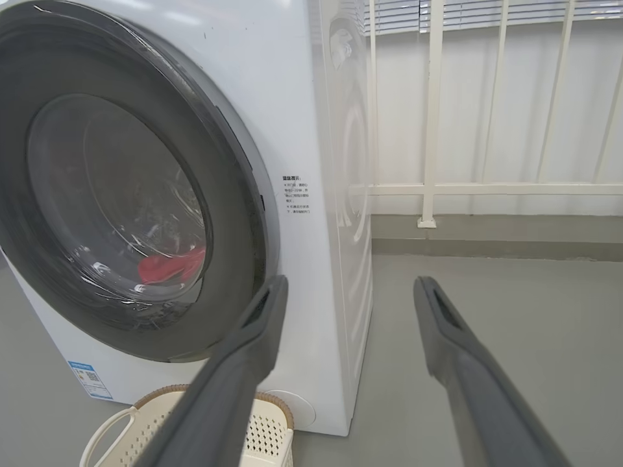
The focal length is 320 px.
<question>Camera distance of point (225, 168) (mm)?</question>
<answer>Roughly 354 millimeters</answer>
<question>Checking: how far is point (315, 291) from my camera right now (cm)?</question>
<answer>Roughly 43.6 centimeters</answer>
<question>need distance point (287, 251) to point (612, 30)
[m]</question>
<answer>Roughly 1.393 meters</answer>
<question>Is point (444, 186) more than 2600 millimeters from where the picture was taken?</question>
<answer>Nope</answer>
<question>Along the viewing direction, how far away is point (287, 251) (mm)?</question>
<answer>Roughly 424 millimeters</answer>
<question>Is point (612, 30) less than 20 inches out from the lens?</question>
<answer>Nope</answer>
